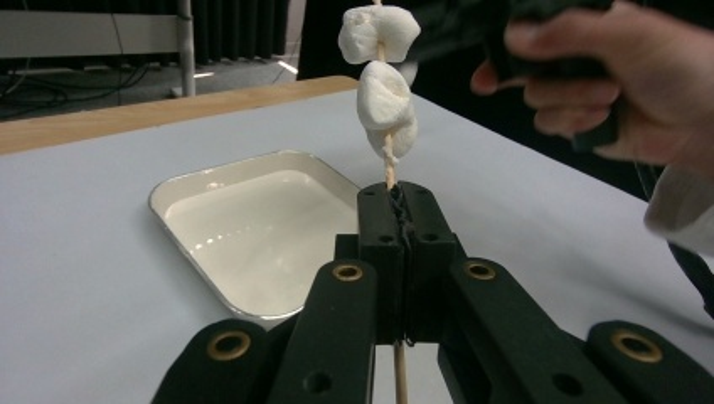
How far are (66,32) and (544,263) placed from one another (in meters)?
1.73

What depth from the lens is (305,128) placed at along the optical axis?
0.43 metres

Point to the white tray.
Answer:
(184, 191)

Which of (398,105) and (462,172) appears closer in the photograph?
(398,105)

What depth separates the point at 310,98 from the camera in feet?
1.67

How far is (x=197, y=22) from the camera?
199.9 cm

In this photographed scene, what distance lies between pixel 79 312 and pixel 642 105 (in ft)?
1.06

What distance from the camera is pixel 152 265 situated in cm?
23.4

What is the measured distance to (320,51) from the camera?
4.318 ft

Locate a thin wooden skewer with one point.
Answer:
(388, 172)

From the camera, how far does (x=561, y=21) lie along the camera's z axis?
6.67 inches

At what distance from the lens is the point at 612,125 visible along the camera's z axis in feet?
0.67

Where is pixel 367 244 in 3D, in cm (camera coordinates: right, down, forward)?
(0.2, 0.9, 7.8)

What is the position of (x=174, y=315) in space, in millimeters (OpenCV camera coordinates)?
(-106, 65, 210)

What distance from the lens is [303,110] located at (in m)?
0.47

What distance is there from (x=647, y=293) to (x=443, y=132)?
297 mm

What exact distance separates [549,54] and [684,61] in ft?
0.20

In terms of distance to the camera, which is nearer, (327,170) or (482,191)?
(327,170)

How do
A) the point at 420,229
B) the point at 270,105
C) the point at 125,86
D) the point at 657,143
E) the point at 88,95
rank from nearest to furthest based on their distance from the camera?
the point at 420,229 < the point at 657,143 < the point at 270,105 < the point at 88,95 < the point at 125,86
